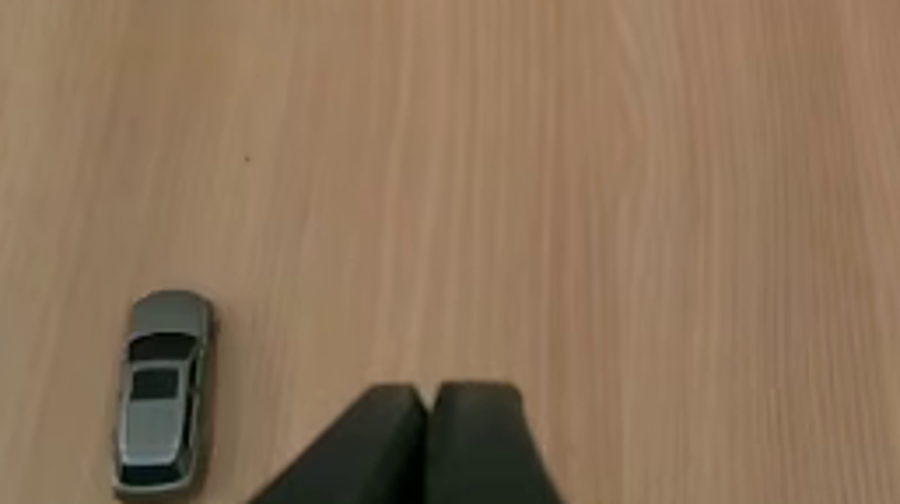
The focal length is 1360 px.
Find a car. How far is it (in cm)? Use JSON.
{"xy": [173, 323], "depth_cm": 42.1}
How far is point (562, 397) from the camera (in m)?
0.42
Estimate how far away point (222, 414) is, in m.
0.42
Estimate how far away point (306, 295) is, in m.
0.44
